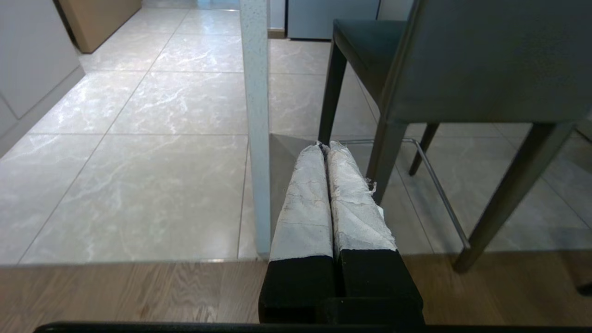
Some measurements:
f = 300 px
distance from camera to pixel (44, 113)? Report lengths in inches.

53.2 inches

Which is closest to the camera between pixel (222, 41) and the grey stool near (485, 60)?

the grey stool near (485, 60)

Depth of pixel (223, 219) minus depth of pixel (267, 236)? Report lengths in inches.

5.5 inches

